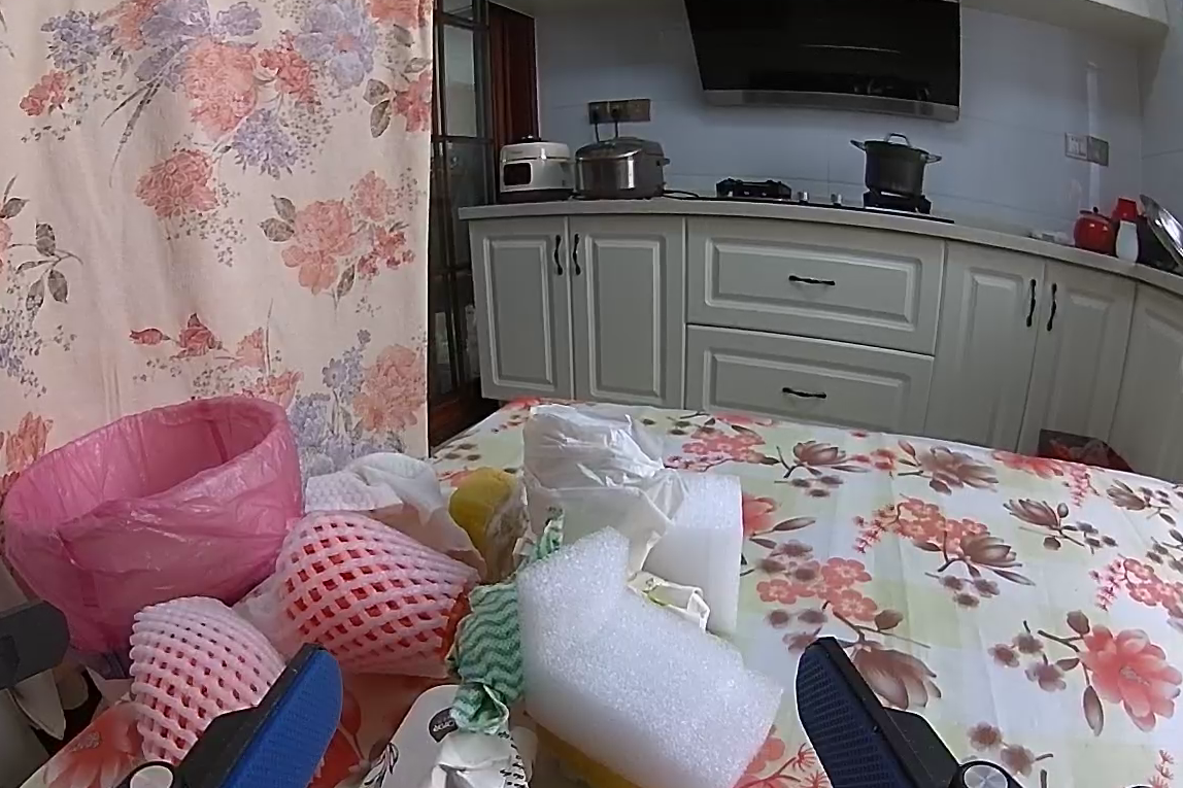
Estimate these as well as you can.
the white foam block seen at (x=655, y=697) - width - 6.0 cm.
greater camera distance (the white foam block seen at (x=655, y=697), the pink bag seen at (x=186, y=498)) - The pink bag.
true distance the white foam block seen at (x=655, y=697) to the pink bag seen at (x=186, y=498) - 28.4 cm.
